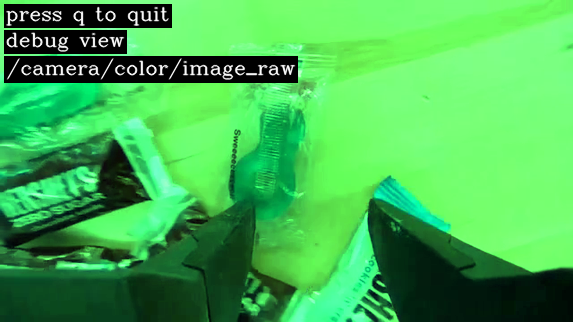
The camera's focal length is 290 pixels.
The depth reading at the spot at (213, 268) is 2.4 inches.
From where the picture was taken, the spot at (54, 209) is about 4.1 inches away.
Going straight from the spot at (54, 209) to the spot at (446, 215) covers 6.0 inches.
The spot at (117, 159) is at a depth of 4.1 inches.
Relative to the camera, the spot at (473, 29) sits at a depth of 4.5 inches.
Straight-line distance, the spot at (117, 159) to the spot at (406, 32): 4.7 inches.
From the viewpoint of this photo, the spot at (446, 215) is 4.8 inches away.
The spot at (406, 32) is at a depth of 4.5 inches.
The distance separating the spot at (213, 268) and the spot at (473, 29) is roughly 5.1 inches.
